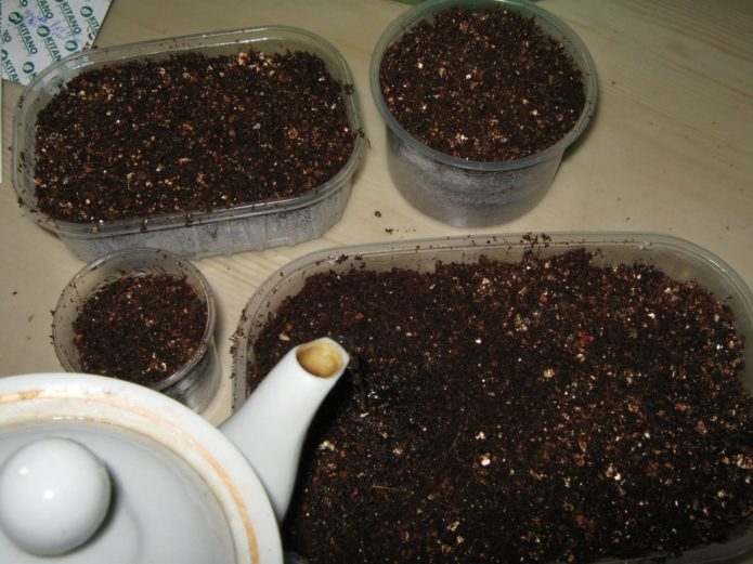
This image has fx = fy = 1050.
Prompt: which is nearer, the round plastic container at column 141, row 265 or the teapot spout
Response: the teapot spout

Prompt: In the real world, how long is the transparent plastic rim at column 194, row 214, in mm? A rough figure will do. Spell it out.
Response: one hundred sixty-five millimetres

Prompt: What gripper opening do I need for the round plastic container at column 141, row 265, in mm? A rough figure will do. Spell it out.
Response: seventy-one millimetres

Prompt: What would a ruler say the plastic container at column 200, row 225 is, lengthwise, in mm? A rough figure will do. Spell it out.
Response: one hundred sixty-six millimetres

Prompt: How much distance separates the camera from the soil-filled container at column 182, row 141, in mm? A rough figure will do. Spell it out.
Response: five hundred eleven millimetres

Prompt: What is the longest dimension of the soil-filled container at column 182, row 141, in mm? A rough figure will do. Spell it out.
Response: one hundred sixty-nine millimetres

